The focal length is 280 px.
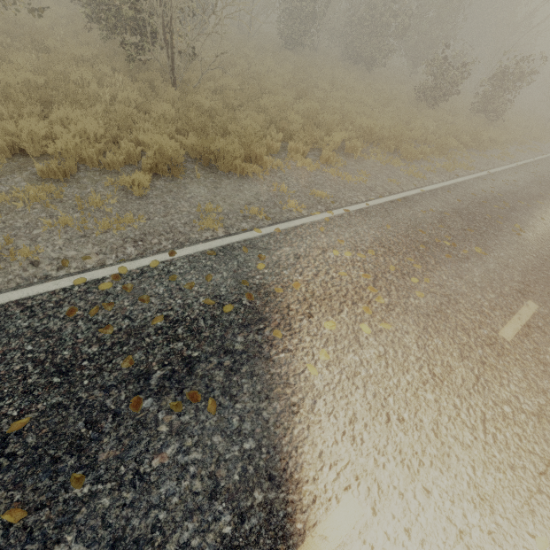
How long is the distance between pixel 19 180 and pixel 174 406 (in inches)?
196

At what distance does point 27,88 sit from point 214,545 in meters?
9.50

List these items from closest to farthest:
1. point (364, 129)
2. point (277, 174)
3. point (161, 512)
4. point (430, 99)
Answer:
point (161, 512) < point (277, 174) < point (364, 129) < point (430, 99)

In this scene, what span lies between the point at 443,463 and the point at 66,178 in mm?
6996

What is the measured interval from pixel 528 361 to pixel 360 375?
2.74m

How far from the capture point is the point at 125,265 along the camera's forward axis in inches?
153

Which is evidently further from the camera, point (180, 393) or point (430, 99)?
point (430, 99)

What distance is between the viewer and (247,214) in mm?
5594

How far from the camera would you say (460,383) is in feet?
11.7

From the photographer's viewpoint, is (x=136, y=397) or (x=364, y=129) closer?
(x=136, y=397)

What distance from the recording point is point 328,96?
13642 mm

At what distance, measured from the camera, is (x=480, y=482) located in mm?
2806

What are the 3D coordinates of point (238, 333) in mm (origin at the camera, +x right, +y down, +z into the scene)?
(-440, 704, 3416)

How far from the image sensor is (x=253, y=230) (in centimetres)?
505

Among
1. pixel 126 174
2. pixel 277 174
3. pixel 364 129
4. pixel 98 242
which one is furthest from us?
pixel 364 129

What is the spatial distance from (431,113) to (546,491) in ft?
56.2

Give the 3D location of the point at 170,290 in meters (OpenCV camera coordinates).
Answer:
(-1.36, 0.21, 3.69)

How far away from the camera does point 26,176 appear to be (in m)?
4.96

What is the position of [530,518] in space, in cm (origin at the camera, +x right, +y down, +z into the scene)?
(242, 231, 269)

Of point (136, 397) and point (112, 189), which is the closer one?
point (136, 397)

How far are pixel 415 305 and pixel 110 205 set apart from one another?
17.5 feet

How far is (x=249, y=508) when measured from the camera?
7.48ft

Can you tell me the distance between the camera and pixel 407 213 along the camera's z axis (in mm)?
6724
